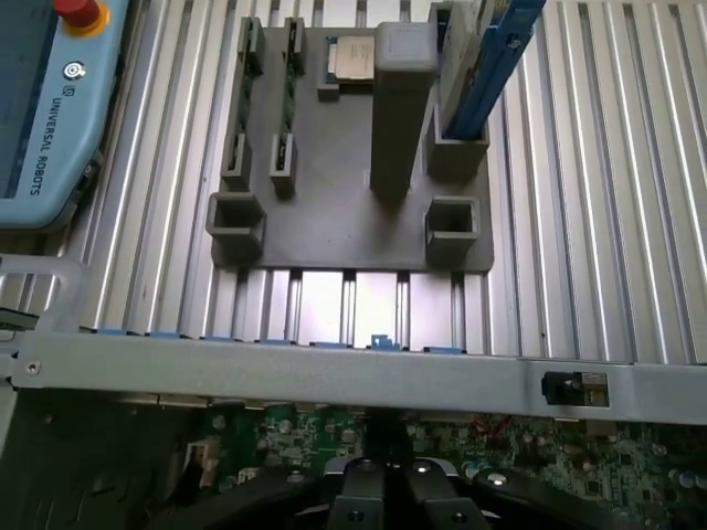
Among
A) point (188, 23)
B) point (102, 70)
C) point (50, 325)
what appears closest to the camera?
point (50, 325)

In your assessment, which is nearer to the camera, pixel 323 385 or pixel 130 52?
pixel 323 385

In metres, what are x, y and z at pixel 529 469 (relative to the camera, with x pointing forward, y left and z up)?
(0.259, -0.106, -0.120)

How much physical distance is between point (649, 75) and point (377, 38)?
0.299 metres

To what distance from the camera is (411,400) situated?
0.129 metres

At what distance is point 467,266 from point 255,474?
198 millimetres

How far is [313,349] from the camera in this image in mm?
133

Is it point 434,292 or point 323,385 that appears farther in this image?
point 434,292

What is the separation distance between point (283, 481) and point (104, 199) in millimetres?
320

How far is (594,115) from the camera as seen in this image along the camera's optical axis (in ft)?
1.177

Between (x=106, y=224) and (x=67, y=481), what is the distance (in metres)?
0.224

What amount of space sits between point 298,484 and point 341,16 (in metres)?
0.401

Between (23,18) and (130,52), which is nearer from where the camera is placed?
(23,18)

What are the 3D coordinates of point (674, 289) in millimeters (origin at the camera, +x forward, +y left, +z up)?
(313, -234, -14)

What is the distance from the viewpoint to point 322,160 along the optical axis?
340 millimetres

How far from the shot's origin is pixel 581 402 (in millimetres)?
128

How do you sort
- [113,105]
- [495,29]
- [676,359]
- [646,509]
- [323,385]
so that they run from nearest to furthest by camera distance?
1. [323,385]
2. [495,29]
3. [646,509]
4. [676,359]
5. [113,105]

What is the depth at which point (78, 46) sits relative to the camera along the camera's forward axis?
33.7 centimetres

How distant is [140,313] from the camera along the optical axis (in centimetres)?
31.2

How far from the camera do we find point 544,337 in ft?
1.002

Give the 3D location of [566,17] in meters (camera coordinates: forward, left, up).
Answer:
(0.388, -0.193, 0.229)

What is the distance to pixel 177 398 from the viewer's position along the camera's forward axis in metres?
0.169

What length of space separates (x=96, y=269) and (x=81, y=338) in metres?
0.215
